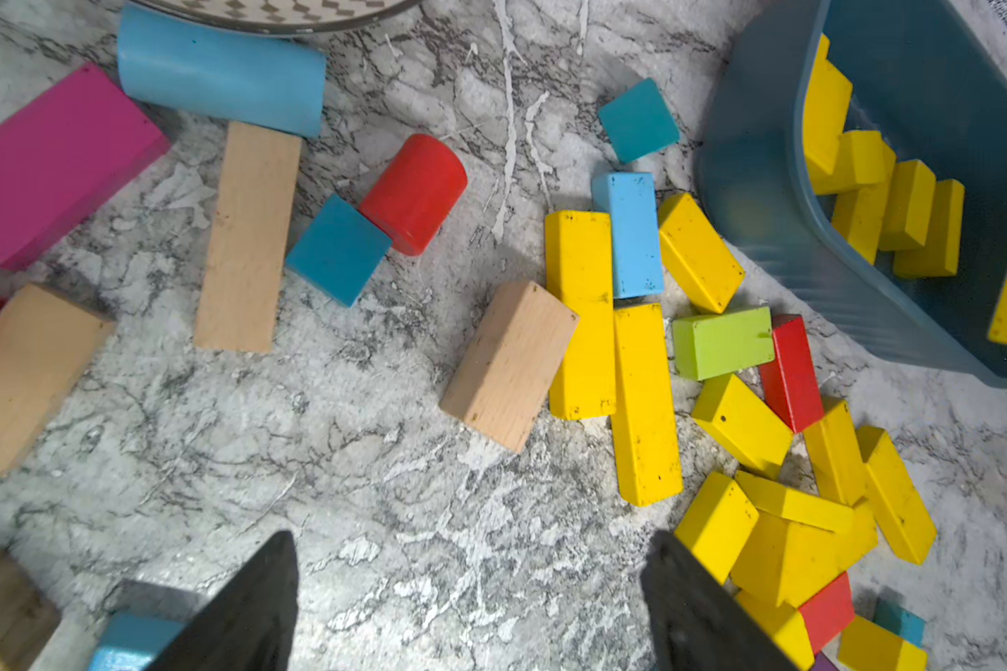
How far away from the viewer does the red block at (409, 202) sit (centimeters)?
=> That's 17.4 centimeters.
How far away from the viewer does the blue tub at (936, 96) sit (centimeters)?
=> That's 30.1 centimeters.
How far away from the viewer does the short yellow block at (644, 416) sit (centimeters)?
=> That's 22.7 centimeters.
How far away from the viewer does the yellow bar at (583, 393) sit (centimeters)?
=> That's 21.4 centimeters.
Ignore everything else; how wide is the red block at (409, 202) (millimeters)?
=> About 28 millimeters, judging by the image.
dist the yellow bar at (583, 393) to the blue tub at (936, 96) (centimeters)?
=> 30.5 centimeters
